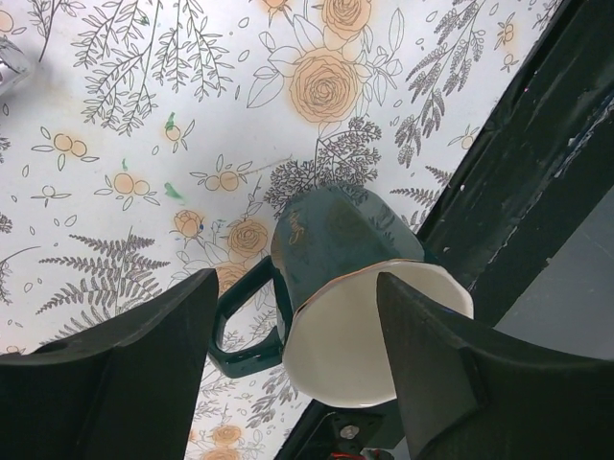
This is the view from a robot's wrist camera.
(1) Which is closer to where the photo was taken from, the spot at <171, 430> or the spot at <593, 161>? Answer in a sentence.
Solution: In this photo, of the spot at <171, 430> and the spot at <593, 161>, the one closer to the camera is the spot at <171, 430>.
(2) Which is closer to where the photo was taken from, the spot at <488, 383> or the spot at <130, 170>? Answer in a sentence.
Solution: In this photo, of the spot at <488, 383> and the spot at <130, 170>, the one closer to the camera is the spot at <488, 383>.
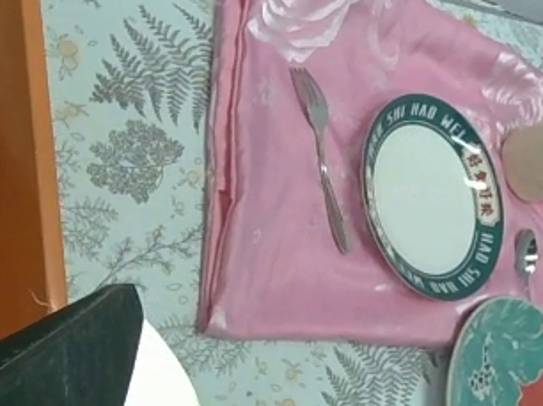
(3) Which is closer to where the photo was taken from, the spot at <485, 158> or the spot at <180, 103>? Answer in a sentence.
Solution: In this photo, of the spot at <485, 158> and the spot at <180, 103>, the one closer to the camera is the spot at <180, 103>.
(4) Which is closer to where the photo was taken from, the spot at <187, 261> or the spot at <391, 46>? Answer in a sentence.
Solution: In this photo, of the spot at <187, 261> and the spot at <391, 46>, the one closer to the camera is the spot at <187, 261>.
